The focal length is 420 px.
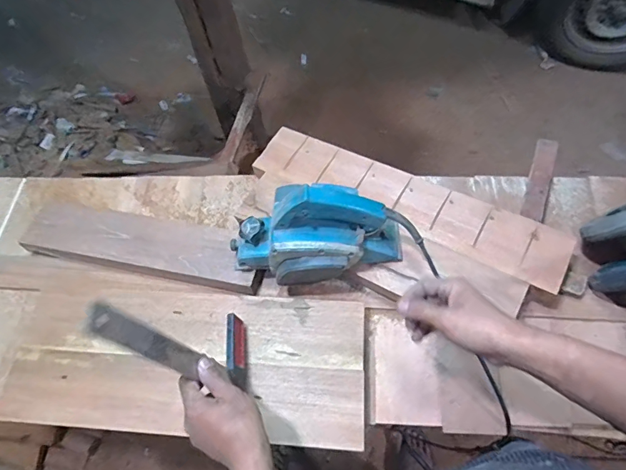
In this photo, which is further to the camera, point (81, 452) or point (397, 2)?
point (397, 2)

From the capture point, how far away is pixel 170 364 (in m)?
0.470

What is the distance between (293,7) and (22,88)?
1475mm

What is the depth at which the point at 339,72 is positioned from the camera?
2174mm

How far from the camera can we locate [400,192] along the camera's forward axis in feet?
2.492

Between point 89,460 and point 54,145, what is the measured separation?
4.037 feet

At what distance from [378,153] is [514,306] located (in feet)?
5.365

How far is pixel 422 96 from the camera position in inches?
82.41

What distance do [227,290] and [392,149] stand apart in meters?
1.609

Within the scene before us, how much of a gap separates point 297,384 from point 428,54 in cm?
188.3

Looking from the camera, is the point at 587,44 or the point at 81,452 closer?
the point at 81,452

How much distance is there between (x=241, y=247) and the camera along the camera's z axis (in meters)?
0.702

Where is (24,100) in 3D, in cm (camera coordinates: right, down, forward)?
(-148.6, -69.3, 218.3)

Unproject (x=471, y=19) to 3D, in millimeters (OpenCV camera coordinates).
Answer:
(800, -1087, 2143)

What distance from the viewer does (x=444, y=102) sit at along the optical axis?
2.028m

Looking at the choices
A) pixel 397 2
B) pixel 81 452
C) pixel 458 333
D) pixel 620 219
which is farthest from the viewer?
pixel 397 2

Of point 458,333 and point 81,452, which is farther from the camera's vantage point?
point 81,452

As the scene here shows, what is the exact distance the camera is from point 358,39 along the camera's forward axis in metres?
2.082

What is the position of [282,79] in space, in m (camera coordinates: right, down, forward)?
(-0.162, -0.835, 2.275)

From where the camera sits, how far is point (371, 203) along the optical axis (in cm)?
63.4

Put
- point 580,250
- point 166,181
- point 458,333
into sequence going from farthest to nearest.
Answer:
1. point 166,181
2. point 580,250
3. point 458,333

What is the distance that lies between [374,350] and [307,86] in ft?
6.017

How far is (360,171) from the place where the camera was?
795mm
